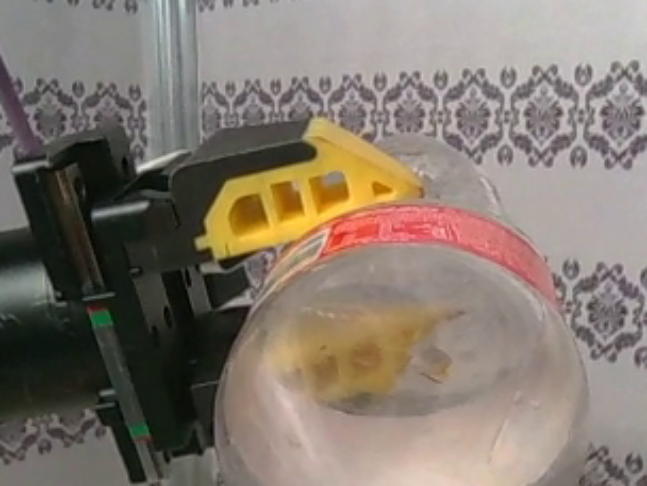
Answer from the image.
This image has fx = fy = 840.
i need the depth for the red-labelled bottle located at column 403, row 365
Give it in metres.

Roughly 0.127 m from the viewpoint.

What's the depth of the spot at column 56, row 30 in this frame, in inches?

The camera is 30.7 in from the spot at column 56, row 30.

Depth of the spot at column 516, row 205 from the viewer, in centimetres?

62.5 cm or so.

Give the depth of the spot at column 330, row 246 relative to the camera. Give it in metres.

It's about 0.151 m away.

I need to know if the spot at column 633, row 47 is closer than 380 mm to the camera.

no

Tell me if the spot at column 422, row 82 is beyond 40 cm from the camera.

yes

